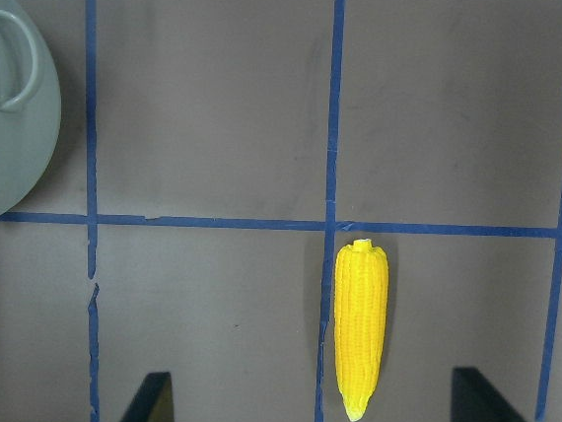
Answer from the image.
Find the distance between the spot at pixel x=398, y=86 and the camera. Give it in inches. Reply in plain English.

The range from the camera to the spot at pixel x=398, y=86 is 17.7 in.

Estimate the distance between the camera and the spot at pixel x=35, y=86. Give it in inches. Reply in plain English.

Seen from the camera, the spot at pixel x=35, y=86 lies at a depth of 13.0 in.

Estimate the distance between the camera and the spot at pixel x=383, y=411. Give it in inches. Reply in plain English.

The depth of the spot at pixel x=383, y=411 is 19.2 in.

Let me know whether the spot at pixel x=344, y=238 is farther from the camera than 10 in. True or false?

True

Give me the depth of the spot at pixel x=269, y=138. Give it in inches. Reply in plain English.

The depth of the spot at pixel x=269, y=138 is 17.9 in.

